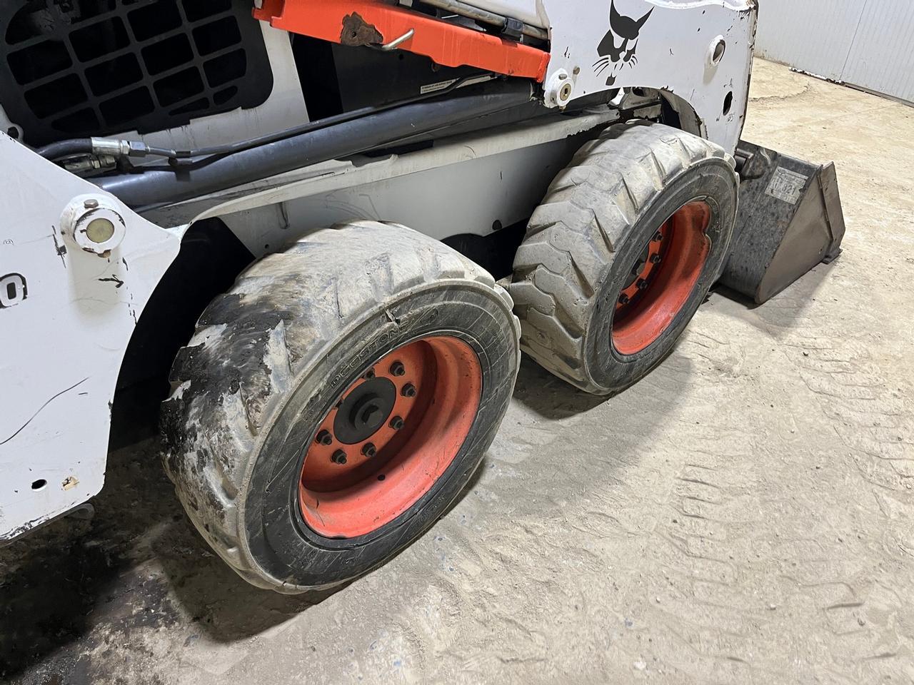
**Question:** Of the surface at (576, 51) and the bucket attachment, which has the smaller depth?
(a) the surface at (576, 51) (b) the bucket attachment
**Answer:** (a) the surface at (576, 51)

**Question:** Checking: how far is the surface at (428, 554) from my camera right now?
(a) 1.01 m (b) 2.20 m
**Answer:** (b) 2.20 m

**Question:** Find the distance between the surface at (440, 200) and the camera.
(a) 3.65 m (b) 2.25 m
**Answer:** (b) 2.25 m

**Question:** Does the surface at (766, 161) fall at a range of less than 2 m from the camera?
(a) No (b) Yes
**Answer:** (a) No

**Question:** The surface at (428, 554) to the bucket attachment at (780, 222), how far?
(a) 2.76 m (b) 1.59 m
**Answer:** (b) 1.59 m

